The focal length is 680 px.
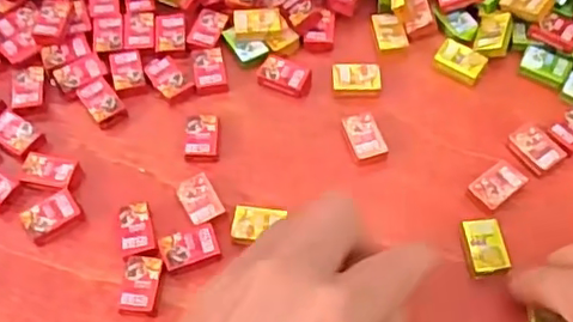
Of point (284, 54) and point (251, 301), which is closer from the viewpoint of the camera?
point (251, 301)

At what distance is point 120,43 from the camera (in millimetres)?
374

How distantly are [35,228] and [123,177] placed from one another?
47mm

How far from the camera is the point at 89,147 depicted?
0.348 meters

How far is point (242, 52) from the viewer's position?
37.0 centimetres

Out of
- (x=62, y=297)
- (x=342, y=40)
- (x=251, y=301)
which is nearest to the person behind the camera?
(x=251, y=301)

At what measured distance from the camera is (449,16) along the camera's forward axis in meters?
0.380

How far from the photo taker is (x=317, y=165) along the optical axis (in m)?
0.344

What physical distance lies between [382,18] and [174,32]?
11.6 cm

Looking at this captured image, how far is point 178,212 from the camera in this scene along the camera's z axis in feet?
1.068

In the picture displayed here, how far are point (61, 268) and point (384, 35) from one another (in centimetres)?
20.5

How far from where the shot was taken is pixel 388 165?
34.2cm

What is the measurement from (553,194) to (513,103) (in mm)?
54

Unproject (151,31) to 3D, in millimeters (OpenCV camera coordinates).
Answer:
(-75, -71, 378)

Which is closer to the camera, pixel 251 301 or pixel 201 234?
pixel 251 301

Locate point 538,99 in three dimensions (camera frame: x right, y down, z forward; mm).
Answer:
(132, -32, 354)

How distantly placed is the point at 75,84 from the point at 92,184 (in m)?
0.058

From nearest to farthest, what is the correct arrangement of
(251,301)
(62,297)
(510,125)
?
(251,301) → (62,297) → (510,125)

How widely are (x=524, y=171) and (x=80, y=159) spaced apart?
0.221m

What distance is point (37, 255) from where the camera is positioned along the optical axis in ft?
1.054

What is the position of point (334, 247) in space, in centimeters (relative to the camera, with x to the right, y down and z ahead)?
(1.8, 3.2, 24.9)

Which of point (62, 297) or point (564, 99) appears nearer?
point (62, 297)

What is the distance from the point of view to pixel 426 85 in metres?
0.365
